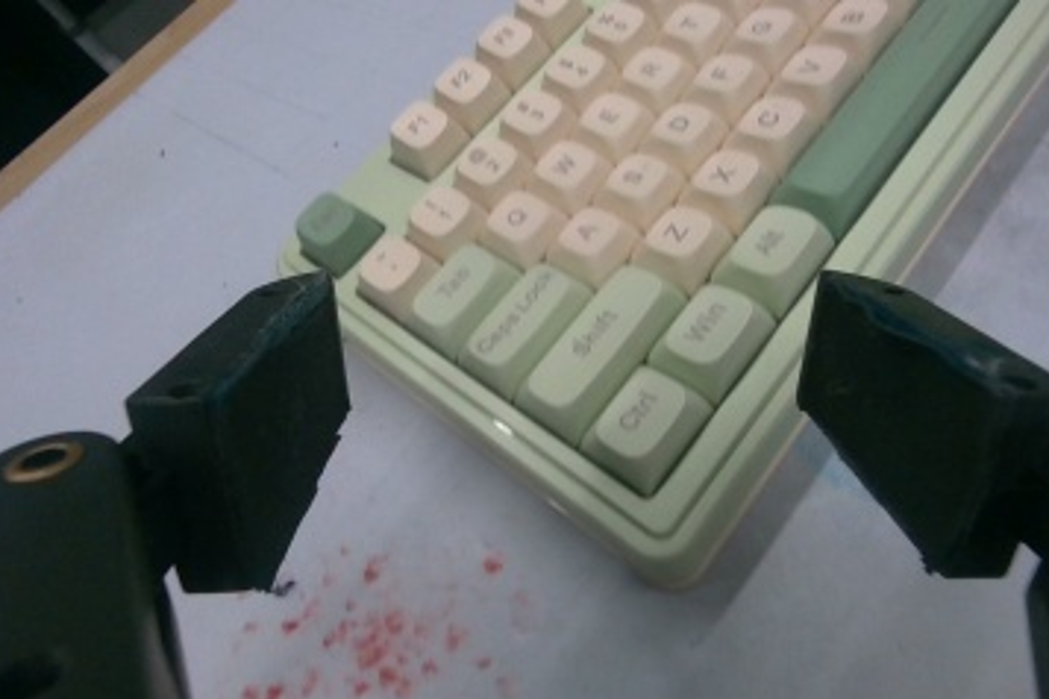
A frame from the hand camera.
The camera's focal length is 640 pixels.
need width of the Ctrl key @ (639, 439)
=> roughly 1.7 centimeters
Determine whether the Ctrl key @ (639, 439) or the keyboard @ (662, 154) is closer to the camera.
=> the Ctrl key
